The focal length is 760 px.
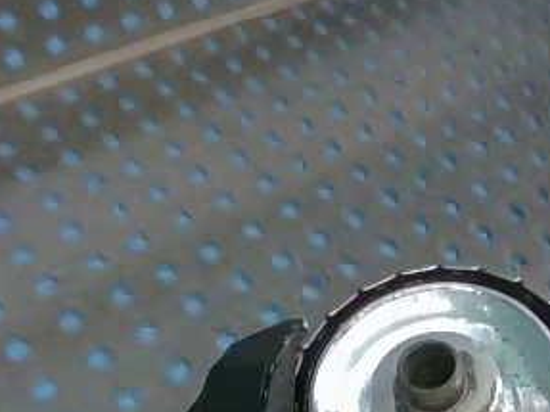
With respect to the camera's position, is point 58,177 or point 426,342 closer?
point 426,342

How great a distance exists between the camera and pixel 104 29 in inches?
11.55

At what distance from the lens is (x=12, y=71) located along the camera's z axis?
28.2 cm

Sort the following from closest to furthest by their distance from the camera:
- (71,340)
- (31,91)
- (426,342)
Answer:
(426,342) < (71,340) < (31,91)

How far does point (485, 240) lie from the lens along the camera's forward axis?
247 millimetres

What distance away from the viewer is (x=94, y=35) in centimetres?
29.2

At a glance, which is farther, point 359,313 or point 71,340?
point 71,340

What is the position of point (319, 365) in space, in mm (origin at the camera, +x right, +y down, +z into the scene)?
(6, 20, 93)

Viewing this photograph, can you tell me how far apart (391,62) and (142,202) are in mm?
121

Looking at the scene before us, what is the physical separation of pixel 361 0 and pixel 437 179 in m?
0.107

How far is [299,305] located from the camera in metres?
0.225

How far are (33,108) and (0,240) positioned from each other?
57 millimetres

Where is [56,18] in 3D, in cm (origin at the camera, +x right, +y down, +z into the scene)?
(-7.7, -6.7, 28.2)

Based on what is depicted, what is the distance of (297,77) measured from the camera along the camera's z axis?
0.296 metres

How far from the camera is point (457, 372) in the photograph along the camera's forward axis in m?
0.082

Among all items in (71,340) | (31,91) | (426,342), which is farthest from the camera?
(31,91)

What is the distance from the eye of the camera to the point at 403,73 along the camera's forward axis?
302mm

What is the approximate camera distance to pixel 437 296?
96 mm

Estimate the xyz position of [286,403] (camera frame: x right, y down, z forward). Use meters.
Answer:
(0.001, 0.023, 0.086)

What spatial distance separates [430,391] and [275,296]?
0.147 m

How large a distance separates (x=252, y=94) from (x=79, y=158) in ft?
0.221

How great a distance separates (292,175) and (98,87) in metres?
0.078

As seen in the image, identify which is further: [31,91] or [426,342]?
[31,91]
